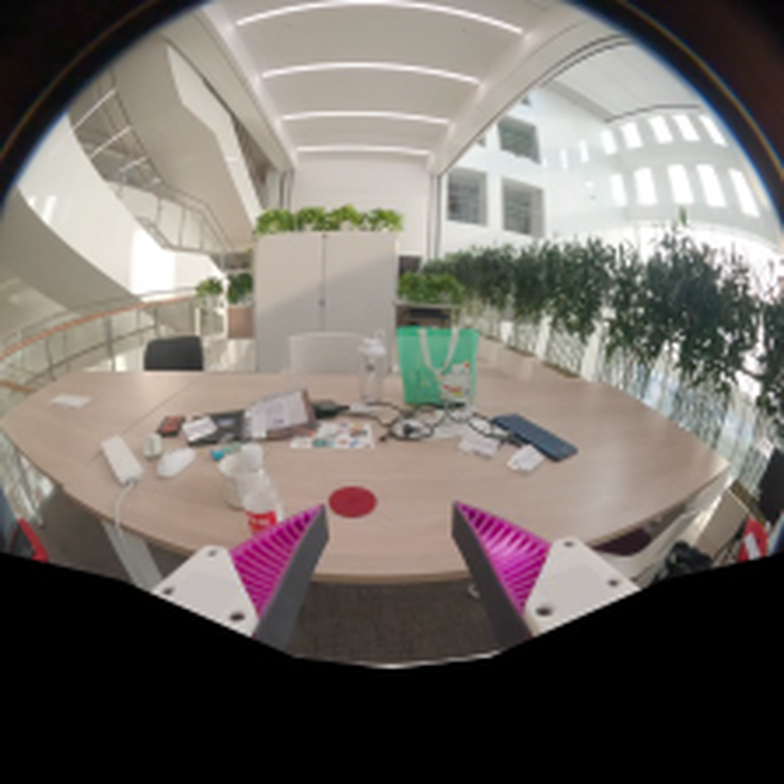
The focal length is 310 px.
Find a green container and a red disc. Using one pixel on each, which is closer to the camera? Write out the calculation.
Green container: at (435, 365), depth ≈ 95.4 cm
Red disc: at (348, 502), depth ≈ 52.4 cm
Compare the depths: 52.4 < 95.4
Closer: red disc
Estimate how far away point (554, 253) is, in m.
2.622
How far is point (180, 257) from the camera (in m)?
4.022
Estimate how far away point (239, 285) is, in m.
3.118
